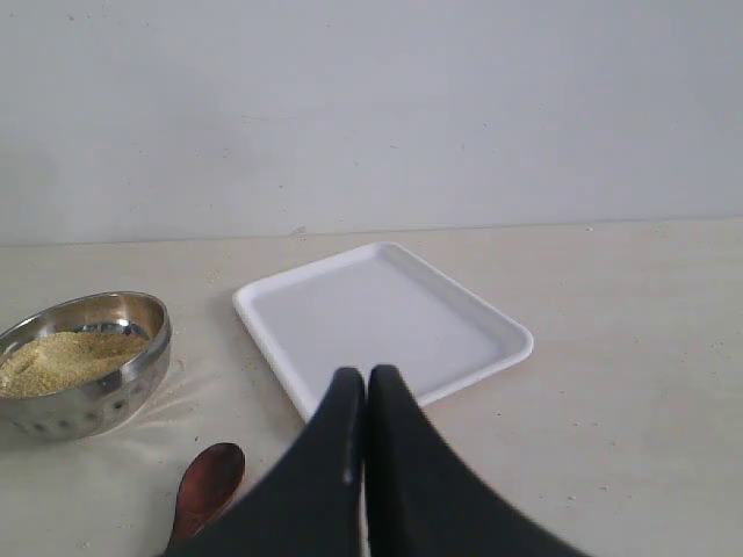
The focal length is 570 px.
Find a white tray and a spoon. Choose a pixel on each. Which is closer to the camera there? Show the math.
White tray: at (367, 306), depth ≈ 55.2 cm
Spoon: at (213, 478), depth ≈ 37.7 cm
Compare the depths: 37.7 < 55.2
Closer to the camera: spoon
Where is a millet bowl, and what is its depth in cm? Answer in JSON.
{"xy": [84, 411], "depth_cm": 40.0}
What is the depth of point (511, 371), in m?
0.45
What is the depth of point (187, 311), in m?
0.59
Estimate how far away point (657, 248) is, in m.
0.59
